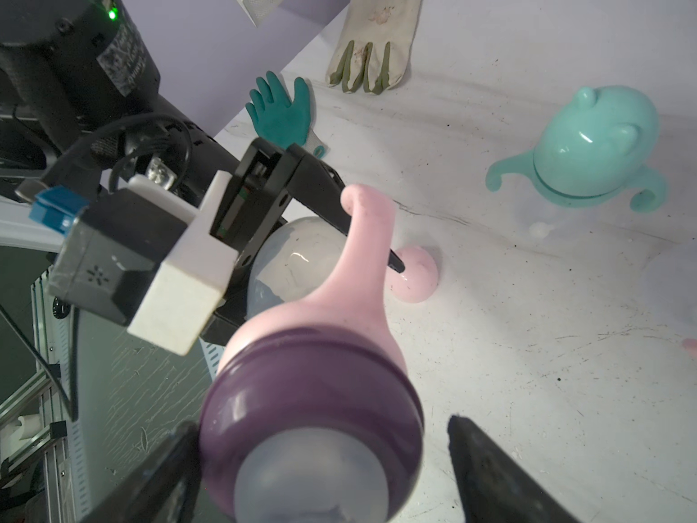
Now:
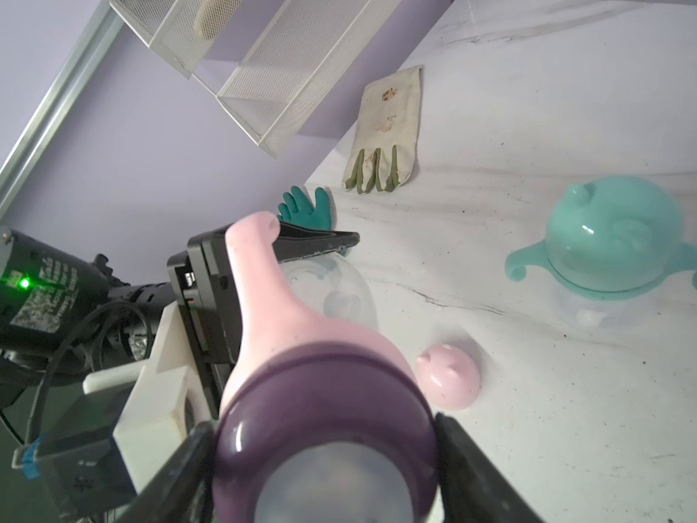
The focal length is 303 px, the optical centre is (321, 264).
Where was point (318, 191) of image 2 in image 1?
[298, 82]
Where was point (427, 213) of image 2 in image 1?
[412, 122]
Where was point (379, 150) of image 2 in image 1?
[371, 45]
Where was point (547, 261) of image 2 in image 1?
[531, 167]
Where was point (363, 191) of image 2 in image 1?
[348, 89]
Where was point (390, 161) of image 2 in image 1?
[381, 59]
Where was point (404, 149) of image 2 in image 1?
[398, 48]
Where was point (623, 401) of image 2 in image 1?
[548, 298]
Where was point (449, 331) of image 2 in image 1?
[417, 236]
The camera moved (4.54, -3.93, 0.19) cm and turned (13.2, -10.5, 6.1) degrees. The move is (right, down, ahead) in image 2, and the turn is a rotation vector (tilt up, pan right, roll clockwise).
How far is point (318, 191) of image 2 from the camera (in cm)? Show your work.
Match in image 1: (298, 82)
Lens distortion: small, but non-square pixels can throw off triangulation
Depth by eye ≈ 60.5 cm
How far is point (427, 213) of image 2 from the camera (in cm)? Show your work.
Match in image 1: (412, 122)
Lens distortion: small, but non-square pixels can throw off triangulation
Depth by eye ≈ 46.3 cm
